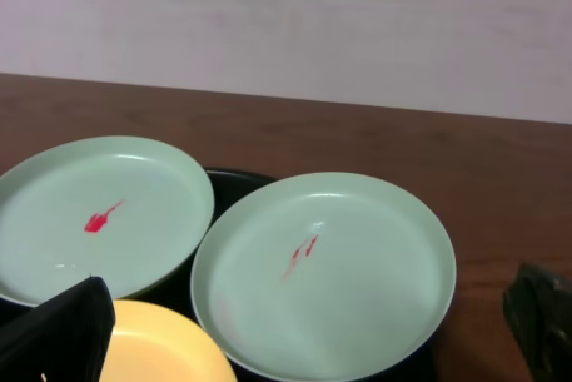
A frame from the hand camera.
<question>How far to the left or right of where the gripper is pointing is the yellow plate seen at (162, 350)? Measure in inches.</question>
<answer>My estimate is 3.4 inches to the left.</answer>
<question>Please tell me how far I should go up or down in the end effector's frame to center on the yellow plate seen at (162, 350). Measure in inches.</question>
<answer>It's 5.7 inches down in the gripper's frame.</answer>
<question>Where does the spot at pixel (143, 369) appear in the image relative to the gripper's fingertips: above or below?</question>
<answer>The spot at pixel (143, 369) appears below the gripper's fingertips in the image.</answer>
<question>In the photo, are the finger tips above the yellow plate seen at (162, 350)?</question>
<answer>Yes.</answer>
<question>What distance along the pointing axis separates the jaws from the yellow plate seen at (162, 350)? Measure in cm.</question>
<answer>10.6 centimetres more.</answer>
